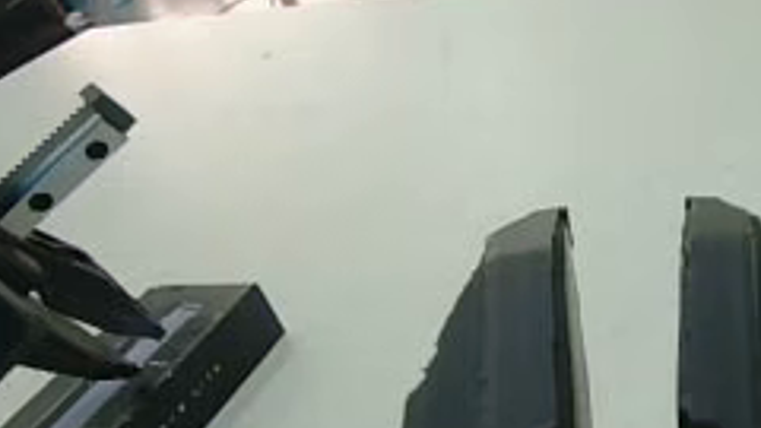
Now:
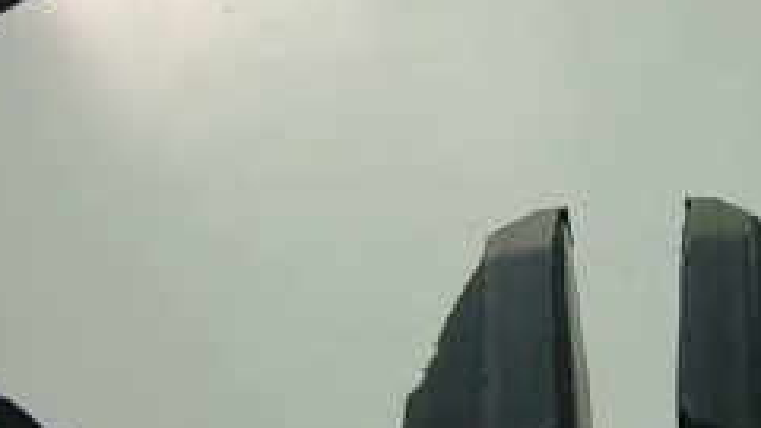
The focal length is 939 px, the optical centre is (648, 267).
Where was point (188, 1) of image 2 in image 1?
[213, 47]
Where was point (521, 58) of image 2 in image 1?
[554, 105]
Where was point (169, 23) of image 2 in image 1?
[195, 70]
